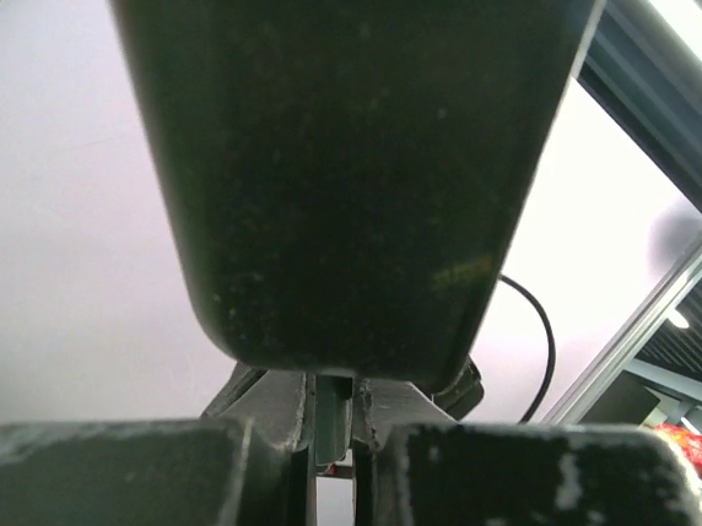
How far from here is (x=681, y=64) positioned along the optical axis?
1976mm

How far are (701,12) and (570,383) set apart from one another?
5.558 ft

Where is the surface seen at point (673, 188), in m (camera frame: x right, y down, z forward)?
(0.533, -0.124, 0.793)

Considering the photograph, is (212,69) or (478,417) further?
(478,417)

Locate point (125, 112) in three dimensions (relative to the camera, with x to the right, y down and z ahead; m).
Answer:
(-0.314, -0.210, 0.662)

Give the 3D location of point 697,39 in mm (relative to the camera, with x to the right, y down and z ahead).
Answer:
(1296, -834, 1811)

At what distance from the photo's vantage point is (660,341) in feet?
12.142

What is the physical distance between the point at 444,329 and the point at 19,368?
2.562 feet

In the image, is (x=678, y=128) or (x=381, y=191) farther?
(x=678, y=128)

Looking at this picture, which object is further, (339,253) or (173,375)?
(173,375)

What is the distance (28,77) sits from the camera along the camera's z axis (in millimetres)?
637

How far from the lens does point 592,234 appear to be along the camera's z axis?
2.537ft

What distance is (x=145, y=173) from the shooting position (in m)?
0.673

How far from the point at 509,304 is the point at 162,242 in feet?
1.767

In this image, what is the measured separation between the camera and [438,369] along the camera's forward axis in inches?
2.91

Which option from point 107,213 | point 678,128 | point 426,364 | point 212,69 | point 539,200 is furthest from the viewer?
point 678,128

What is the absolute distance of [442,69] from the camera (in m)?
0.048

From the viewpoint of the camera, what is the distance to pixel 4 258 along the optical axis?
64.9 centimetres

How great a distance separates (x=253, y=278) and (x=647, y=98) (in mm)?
2524

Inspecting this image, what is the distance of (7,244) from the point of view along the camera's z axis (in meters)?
0.649

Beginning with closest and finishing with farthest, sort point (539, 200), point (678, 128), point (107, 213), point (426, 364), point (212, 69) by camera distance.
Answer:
point (212, 69), point (426, 364), point (107, 213), point (539, 200), point (678, 128)

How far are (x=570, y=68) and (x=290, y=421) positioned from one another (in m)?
0.061
